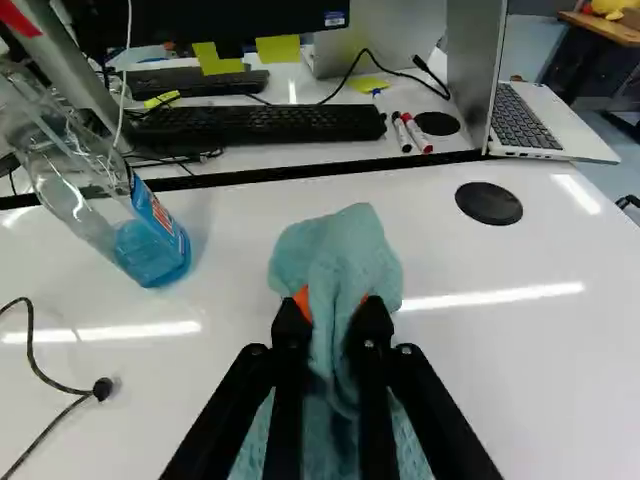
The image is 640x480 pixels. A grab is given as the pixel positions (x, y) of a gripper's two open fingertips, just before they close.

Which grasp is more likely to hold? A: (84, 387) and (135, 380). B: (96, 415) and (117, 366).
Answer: B

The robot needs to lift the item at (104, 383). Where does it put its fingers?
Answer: [[103, 429], [112, 355]]

